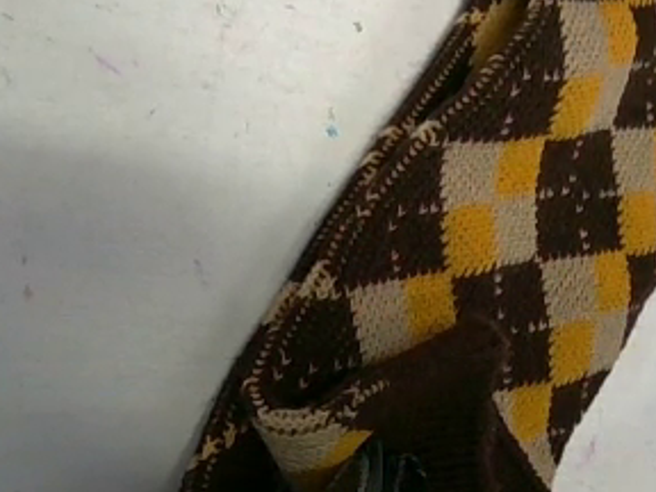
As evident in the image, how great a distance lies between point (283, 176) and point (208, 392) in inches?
1.39

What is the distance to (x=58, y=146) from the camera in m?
0.122

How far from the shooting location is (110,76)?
4.93 inches

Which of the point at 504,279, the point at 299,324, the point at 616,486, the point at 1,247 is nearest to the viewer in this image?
the point at 1,247

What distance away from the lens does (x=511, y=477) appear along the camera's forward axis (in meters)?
0.156

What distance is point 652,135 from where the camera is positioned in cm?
18.1

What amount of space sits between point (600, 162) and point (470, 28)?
3.8 centimetres

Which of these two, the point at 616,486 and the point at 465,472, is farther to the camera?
the point at 616,486

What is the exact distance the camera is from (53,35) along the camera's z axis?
0.395 ft

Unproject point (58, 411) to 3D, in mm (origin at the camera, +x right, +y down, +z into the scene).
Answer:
(-37, 23, 124)

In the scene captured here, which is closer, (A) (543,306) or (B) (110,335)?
(B) (110,335)

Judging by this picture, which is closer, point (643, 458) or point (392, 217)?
point (392, 217)

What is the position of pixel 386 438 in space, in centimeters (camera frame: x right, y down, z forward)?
(0.9, 3.1, 14.1)

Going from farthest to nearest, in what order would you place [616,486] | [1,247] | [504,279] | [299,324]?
[616,486] → [504,279] → [299,324] → [1,247]

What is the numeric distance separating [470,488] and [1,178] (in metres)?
0.087

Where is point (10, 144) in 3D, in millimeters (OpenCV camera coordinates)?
(-39, -12, 118)

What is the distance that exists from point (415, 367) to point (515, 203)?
0.125 ft

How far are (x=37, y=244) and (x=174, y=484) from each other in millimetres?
41

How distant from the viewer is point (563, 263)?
170mm

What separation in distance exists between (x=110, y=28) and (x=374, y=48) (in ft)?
0.147

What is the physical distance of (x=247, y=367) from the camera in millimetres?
138

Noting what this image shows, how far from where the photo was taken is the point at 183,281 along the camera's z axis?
0.134 meters

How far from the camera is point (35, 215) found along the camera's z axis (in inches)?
4.74
